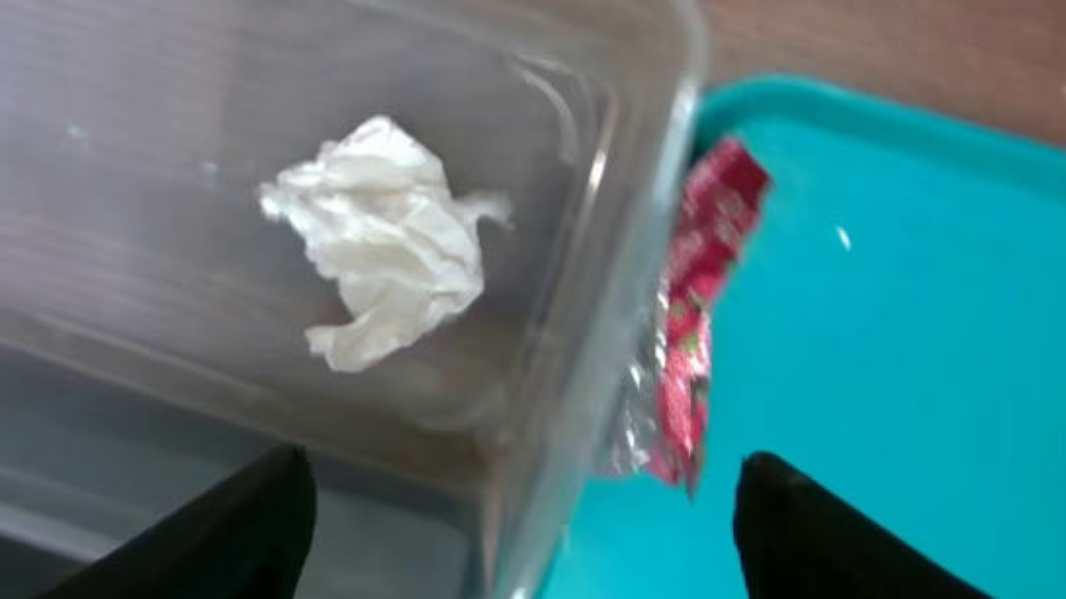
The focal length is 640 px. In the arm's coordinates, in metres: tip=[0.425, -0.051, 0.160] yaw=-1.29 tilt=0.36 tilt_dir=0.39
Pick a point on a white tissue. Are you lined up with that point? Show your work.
White tissue: at (384, 228)
Where the gripper would land: (541, 298)
Offset right in the image ≈ -0.058 m
Offset up in the image ≈ 0.028 m
Image right, in the arm's axes = (cos(yaw), sin(yaw)) = (cos(-1.29), sin(-1.29)) = (0.277, -0.961)
Image up, in the arm's axes = (-sin(yaw), cos(yaw)) = (0.961, 0.277)
Move = offset right × image right + offset up × image up = -0.058 × (0.277, -0.961) + 0.028 × (0.961, 0.277) = (0.011, 0.063) m
Goal = tip + move = (0.425, -0.051) + (0.011, 0.063) = (0.436, 0.012) m
Distance to move = √(0.011² + 0.063²) = 0.064 m
Lined up (within 0.02 m)? 0.064 ≥ 0.02, so no
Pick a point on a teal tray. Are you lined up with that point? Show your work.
Teal tray: at (932, 325)
Where the gripper would land: (541, 298)
Offset right in the image ≈ 0.154 m
Offset up in the image ≈ -0.008 m
Image right, in the arm's axes = (cos(yaw), sin(yaw)) = (cos(-1.29), sin(-1.29)) = (0.277, -0.961)
Image up, in the arm's axes = (-sin(yaw), cos(yaw)) = (0.961, 0.277)
Move = offset right × image right + offset up × image up = 0.154 × (0.277, -0.961) + (-0.008) × (0.961, 0.277) = (0.035, -0.150) m
Goal = tip + move = (0.425, -0.051) + (0.035, -0.150) = (0.460, -0.201) m
Distance to move = √(0.035² + (-0.150)²) = 0.154 m
Lined up (within 0.02 m)? 0.154 ≥ 0.02, so no
